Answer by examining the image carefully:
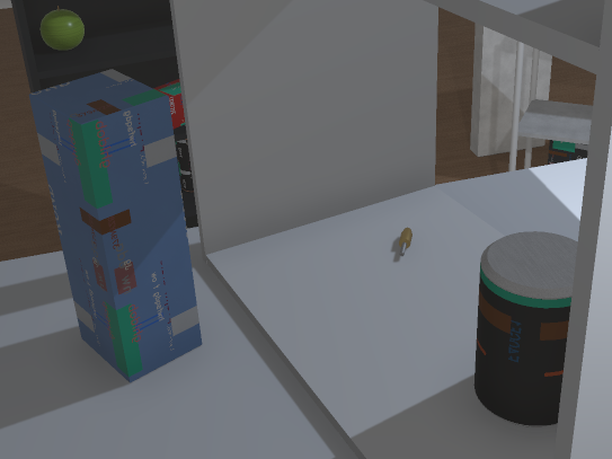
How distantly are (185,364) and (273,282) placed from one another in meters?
0.111

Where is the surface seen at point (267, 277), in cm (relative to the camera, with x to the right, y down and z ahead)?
(-3.2, 4.1, 75.5)

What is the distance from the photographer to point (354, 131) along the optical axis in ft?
2.644

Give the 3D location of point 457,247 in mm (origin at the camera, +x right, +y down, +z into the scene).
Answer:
(132, 16, 780)

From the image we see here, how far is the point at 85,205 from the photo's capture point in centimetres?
60.2

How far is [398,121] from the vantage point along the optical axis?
824mm

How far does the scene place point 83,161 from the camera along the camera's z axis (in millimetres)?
575

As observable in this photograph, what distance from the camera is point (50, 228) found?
8.638 feet

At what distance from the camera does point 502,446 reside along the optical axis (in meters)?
0.575

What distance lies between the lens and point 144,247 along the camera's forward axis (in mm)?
625

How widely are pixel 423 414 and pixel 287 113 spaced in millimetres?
291

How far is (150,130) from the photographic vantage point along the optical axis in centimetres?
59.2

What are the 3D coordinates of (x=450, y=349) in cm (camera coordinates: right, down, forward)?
(10.7, 8.8, 66.2)

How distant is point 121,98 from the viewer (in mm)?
590
